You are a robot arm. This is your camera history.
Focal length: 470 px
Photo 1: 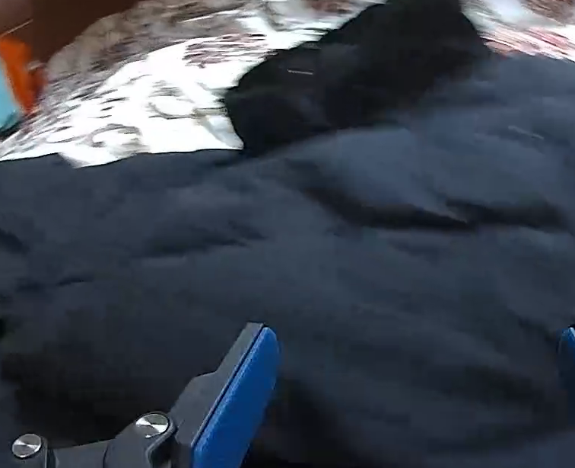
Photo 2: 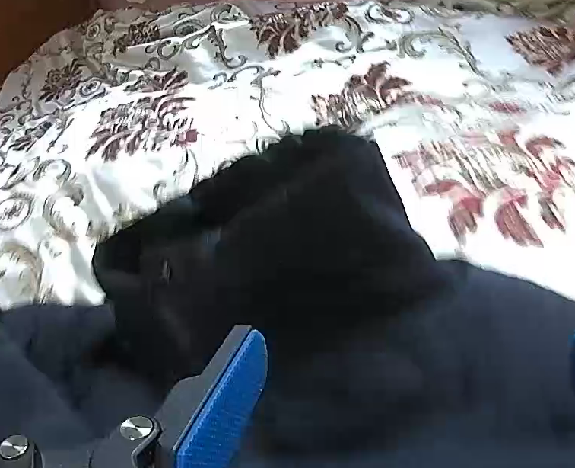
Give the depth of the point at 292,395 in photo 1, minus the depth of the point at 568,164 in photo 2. -0.167 m.
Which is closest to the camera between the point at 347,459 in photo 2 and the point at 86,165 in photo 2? The point at 347,459 in photo 2.
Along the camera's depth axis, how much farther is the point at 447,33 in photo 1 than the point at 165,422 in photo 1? 0.214 m.
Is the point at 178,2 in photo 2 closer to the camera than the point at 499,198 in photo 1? No.
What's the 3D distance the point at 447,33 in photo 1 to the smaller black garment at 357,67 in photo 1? 0.071 m.
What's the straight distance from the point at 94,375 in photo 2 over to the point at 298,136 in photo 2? 0.210 m.
